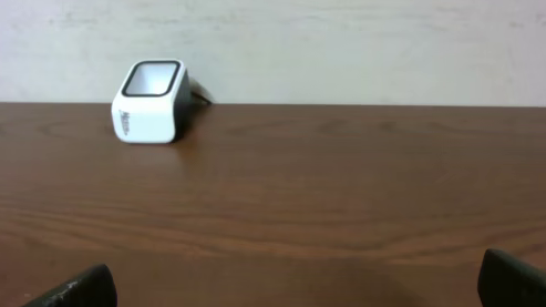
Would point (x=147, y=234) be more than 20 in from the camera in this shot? no
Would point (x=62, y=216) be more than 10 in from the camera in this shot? yes
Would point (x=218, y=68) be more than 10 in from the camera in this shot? yes
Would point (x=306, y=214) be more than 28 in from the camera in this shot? no
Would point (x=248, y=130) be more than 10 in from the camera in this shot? yes
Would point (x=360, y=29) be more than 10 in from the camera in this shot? yes
